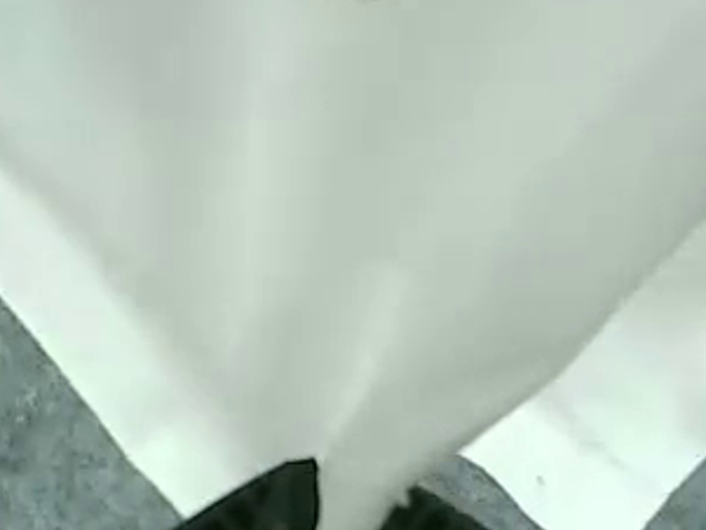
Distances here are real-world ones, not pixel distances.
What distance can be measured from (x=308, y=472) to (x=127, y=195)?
0.06 m

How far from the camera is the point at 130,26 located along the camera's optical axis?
0.532 ft

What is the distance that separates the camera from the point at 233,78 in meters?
0.16

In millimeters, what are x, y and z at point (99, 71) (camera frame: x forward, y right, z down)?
(165, -38, -29)

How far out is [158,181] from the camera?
0.552ft

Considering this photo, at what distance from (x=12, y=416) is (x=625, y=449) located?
4.42 inches

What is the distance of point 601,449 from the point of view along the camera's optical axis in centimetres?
18.7

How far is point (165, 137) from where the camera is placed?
0.546ft

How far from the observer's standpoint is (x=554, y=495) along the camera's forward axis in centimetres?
19.1

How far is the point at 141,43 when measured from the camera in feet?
0.53

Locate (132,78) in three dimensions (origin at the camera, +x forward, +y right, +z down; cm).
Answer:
(16.4, -3.3, -2.8)

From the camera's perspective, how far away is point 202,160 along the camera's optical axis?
0.17 metres

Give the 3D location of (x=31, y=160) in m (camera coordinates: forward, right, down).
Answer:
(0.170, -0.050, -0.016)

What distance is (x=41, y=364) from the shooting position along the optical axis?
19.4 centimetres

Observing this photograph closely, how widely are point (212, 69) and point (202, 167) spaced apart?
15 millimetres
